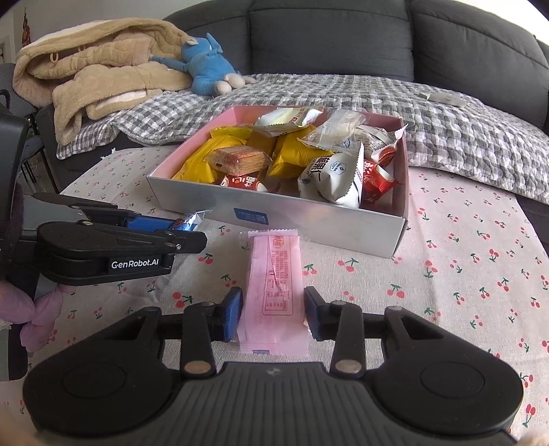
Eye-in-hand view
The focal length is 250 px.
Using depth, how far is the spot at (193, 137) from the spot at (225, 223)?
approx. 13.9 centimeters
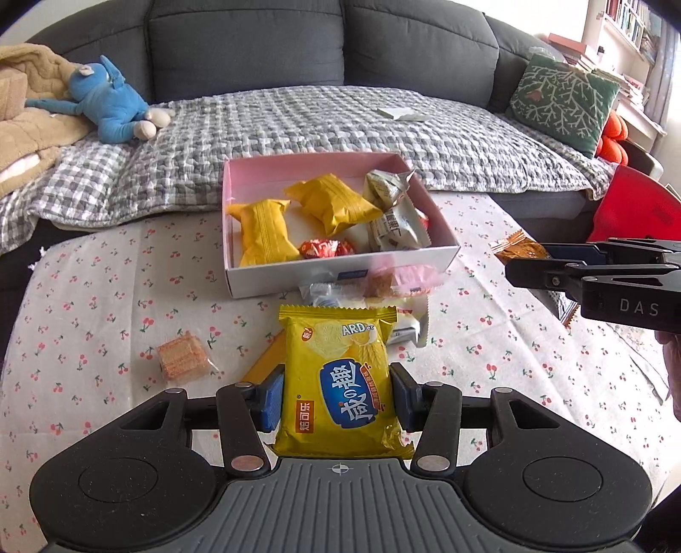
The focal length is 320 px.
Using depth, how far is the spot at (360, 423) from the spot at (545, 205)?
approx. 76.0 centimeters
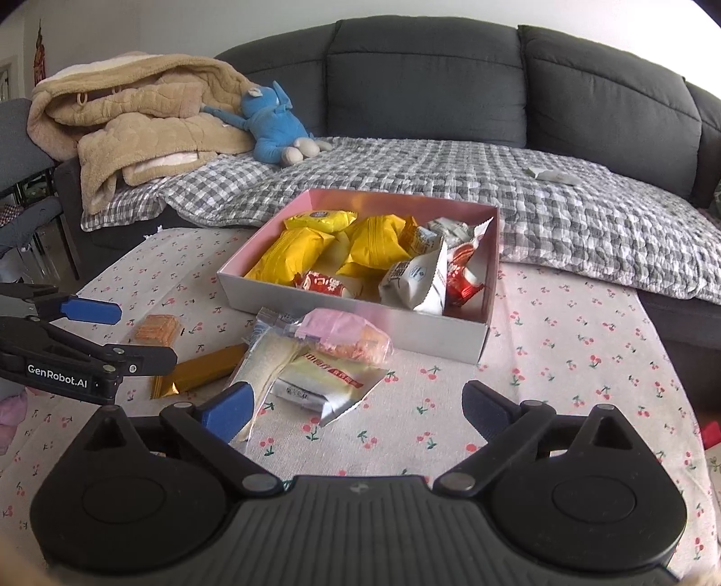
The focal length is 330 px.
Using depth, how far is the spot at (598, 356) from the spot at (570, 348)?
approx. 3.0 centimeters
